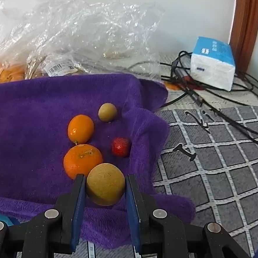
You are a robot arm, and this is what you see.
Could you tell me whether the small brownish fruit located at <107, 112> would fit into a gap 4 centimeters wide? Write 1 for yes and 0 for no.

1

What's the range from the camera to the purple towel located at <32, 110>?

28 centimeters.

